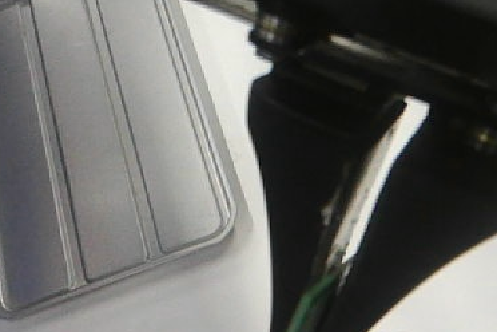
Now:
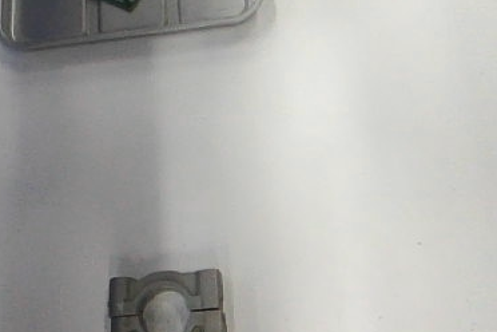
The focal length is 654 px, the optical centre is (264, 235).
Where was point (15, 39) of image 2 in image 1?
[5, 306]
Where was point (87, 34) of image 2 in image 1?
[74, 287]
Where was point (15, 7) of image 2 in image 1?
[0, 274]
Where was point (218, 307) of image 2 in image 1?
out of view
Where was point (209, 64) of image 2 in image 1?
[199, 289]
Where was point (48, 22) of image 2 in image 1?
[35, 281]
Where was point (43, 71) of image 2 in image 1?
out of view
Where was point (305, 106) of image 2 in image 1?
hidden
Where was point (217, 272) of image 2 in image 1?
out of view
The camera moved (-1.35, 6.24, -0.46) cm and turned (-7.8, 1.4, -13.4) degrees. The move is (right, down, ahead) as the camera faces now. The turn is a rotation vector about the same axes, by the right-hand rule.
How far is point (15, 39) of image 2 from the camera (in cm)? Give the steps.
Match in image 1: (5, 306)
Lens distortion: small
Without the rotation = (5, 306) rotated by (7.8, -1.4, 13.4) degrees = (-13, 153)
Disparity in y = 153 − 39 = 114 px
Pixels from centre = 153 − 235 = -82 px
Depth = (focal length × move down − pixels from centre × move ahead) ÷ disparity = (654 × 6.24 − (-82) × (-0.46)) ÷ 114 = (4080.96 − 37.72) ÷ 114 = 4043.24 ÷ 114 = 35.5 cm
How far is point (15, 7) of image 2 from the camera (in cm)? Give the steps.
Match in image 1: (0, 274)
Lens distortion: small
Without the rotation = (0, 274) rotated by (7.8, -1.4, 13.4) degrees = (-12, 120)
Disparity in y = 120 − 7 = 113 px
Pixels from centre = 120 − 235 = -115 px
Depth = (focal length × move down − pixels from centre × move ahead) ÷ disparity = (654 × 6.24 − (-115) × (-0.46)) ÷ 113 = (4080.96 − 52.9) ÷ 113 = 4028.06 ÷ 113 = 35.6 cm
